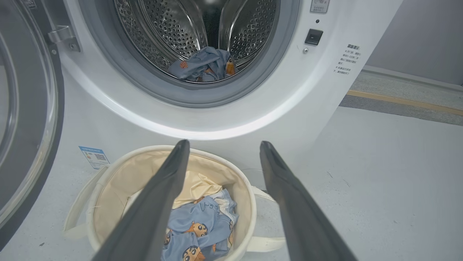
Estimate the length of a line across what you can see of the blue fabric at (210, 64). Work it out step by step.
True size: about 13.5 cm
Endpoints: (177, 77), (230, 57)
Size in pixels = sqrt((230 - 177)^2 + (77 - 57)^2) = 57 px
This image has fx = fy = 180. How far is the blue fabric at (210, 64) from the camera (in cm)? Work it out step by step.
Distance from the camera = focal length * true size / size in pixels = 180 * 13.5 / 57 = 42.6 cm
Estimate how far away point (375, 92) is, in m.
1.057
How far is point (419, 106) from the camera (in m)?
1.054
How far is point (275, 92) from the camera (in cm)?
34.0
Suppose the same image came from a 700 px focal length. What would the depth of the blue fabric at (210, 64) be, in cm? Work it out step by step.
Distance from the camera = focal length * true size / size in pixels = 700 * 13.5 / 57 = 165.8 cm
